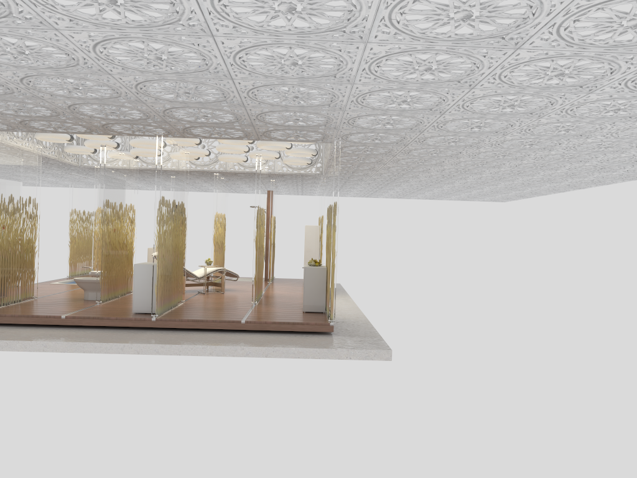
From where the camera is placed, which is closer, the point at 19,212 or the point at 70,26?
the point at 70,26

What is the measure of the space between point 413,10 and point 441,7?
197mm

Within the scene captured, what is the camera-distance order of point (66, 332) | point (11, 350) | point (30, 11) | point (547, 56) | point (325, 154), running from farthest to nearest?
point (325, 154) → point (66, 332) → point (11, 350) → point (547, 56) → point (30, 11)

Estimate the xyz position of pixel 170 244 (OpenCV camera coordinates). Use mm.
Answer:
(-2250, 90, 8366)

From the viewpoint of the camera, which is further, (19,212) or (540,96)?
(19,212)

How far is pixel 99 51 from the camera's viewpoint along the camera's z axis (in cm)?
488

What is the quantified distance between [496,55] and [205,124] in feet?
15.0

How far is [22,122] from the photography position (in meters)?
8.34

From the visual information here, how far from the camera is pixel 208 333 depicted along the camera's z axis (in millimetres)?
7617

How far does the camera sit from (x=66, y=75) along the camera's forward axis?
569 centimetres

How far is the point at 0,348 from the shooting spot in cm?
671

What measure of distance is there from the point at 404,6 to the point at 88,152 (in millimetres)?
11105

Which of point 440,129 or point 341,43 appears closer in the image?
point 341,43

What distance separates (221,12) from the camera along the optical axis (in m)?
3.94

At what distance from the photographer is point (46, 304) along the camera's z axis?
8.77 m

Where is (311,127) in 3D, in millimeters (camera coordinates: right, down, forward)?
(-95, -1616, 8026)

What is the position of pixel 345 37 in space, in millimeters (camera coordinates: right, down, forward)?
(214, -1590, 4359)

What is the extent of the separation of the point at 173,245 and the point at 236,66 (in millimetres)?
4111

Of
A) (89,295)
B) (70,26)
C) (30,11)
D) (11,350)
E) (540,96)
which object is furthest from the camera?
(89,295)

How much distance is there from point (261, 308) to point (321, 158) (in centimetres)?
607

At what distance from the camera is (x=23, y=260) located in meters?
8.93

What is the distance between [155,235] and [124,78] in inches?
102

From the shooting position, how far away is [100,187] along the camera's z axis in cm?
901
